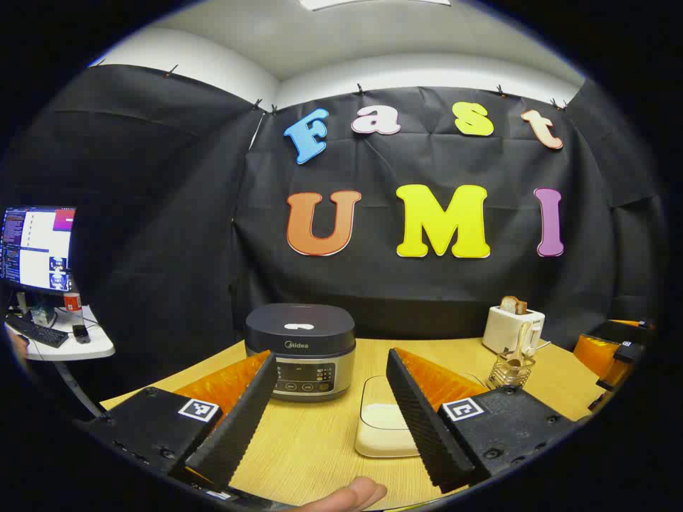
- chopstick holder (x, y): (511, 370)
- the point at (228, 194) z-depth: 91.5 centimeters
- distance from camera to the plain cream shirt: Not in this picture
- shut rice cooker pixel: (300, 348)
